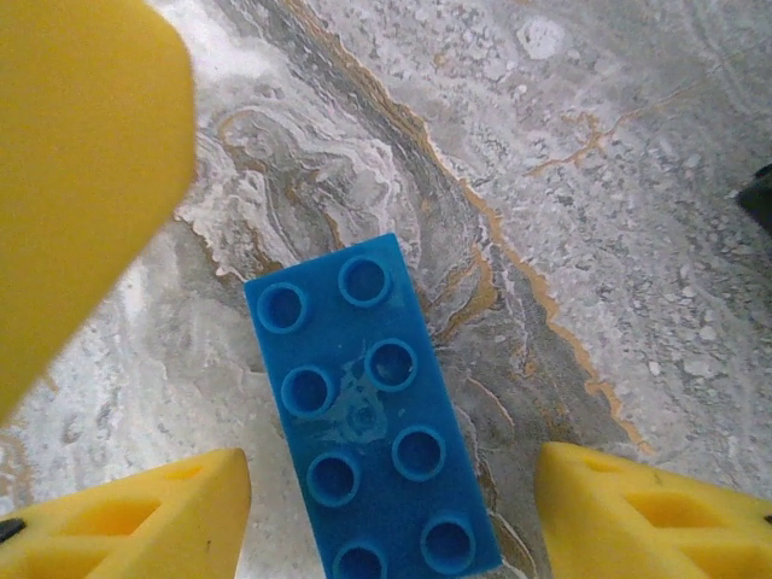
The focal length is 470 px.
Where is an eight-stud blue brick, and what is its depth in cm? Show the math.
Pixel: (368, 416)
Opposite edges: (290, 451), (449, 398)
Apparent span = sqrt((449 - 290)^2 + (451 - 398)^2) = 168 px
Real span ≈ 3.1 cm
Depth = focal length * real span / apparent span = 470 * 3.1 / 168 = 8.7 cm
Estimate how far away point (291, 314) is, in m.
0.09
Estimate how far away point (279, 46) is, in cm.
11.8
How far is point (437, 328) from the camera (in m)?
0.11
